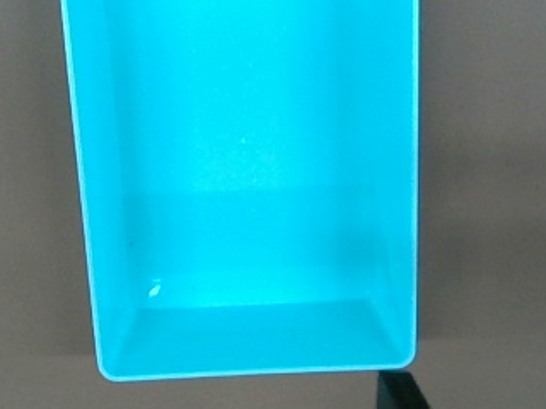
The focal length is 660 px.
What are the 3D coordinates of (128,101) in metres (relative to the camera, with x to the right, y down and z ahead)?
(-0.121, -0.087, 0.542)

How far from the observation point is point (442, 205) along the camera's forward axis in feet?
1.912

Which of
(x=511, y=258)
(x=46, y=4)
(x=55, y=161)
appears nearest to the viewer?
(x=46, y=4)

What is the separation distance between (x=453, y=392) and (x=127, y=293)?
0.311 m

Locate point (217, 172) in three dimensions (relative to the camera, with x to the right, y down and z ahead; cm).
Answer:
(-4.8, -2.8, 56.4)

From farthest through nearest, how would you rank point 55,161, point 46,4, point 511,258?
1. point 511,258
2. point 55,161
3. point 46,4

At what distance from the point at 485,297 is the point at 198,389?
27.2cm

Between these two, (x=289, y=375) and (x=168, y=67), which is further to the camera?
(x=289, y=375)

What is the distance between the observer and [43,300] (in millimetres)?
589

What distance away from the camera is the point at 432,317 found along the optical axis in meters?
0.611

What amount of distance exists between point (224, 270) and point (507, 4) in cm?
32.7

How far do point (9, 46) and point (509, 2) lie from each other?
0.414 m

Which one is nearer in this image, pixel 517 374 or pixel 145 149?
pixel 145 149

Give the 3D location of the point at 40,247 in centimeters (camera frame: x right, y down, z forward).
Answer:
(-20.6, 3.8, 57.5)

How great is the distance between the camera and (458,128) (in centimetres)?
56.5

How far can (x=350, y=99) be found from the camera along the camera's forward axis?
1.812 feet

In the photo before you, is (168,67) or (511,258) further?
(511,258)

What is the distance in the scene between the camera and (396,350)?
0.513 m

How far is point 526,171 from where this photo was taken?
1.898 feet

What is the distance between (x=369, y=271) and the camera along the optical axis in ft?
1.954

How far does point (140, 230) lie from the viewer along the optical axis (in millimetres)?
575

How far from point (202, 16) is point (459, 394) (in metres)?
0.413

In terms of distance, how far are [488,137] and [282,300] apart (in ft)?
0.748
